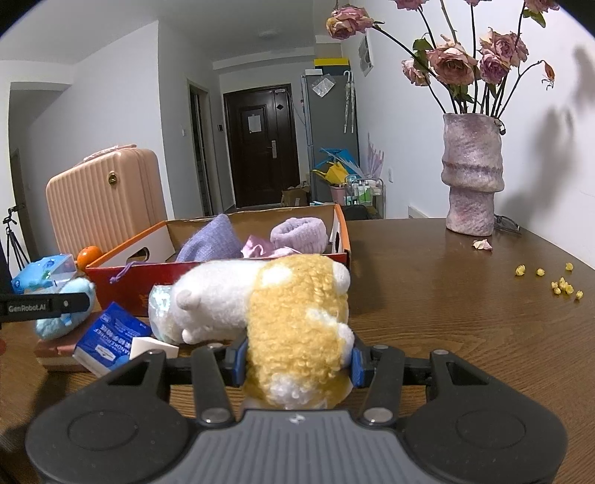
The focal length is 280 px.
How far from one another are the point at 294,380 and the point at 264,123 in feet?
15.966

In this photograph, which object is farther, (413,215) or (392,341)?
(413,215)

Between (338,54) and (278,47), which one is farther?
(278,47)

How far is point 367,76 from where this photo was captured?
72.77 inches

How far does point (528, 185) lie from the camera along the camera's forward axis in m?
0.467

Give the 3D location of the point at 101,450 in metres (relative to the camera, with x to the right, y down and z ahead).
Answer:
(-0.039, 0.036, 0.035)

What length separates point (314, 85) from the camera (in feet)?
8.155

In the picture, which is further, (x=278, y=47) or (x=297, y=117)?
(x=297, y=117)

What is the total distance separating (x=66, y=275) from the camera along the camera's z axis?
0.412 metres

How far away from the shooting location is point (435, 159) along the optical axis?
102.1 cm

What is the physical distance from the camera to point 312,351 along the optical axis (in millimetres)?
104

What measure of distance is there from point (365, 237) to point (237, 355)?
437mm

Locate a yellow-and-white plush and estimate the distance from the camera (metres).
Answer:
(293, 327), 0.112 metres

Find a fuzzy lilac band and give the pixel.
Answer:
(299, 235)

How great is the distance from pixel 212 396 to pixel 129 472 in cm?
3.3

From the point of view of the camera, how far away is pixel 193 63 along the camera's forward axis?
281.2 cm

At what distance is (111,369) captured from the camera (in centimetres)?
18.7

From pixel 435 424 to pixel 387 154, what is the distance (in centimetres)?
196.3

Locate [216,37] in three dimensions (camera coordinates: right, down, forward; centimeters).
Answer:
(-109.5, -310.1, 262.5)
